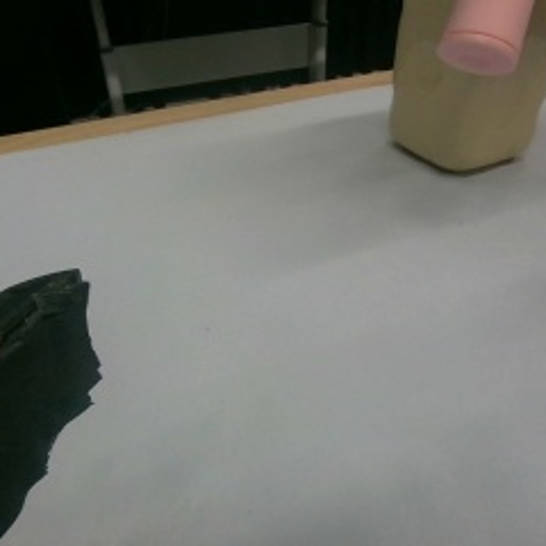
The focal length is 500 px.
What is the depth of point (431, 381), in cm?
19.8
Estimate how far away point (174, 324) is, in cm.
22.5
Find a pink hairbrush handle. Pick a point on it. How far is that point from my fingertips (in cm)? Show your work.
Where the fingertips would meet: at (328, 306), depth ≈ 11.4 cm
Pink hairbrush handle: at (483, 39), depth ≈ 18.6 cm
Ahead = object depth - fingertip depth = 18.6 - 11.4 = 7.2 cm
Right of the fingertips ≈ 6.5 cm
Down from the fingertips ≈ -9.6 cm
Distance = √(ahead² + right² + down²) = √(7.2² + 6.5² + (-9.6)²) = 13.6 cm
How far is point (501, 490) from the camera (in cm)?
16.2
